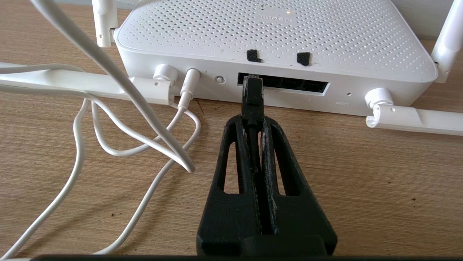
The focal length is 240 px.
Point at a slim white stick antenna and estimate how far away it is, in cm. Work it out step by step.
Position in the image: (103, 38)
Edge pixels: (95, 24), (117, 22)
Size in pixels = sqrt((117 - 95)^2 + (24 - 22)^2) = 22 px
True size ≈ 1.4 cm
Distance from the camera = focal length * true size / size in pixels = 240 * 1.4 / 22 = 15.3 cm
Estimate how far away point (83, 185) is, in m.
0.121
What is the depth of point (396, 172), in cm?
13.3
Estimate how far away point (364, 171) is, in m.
0.132
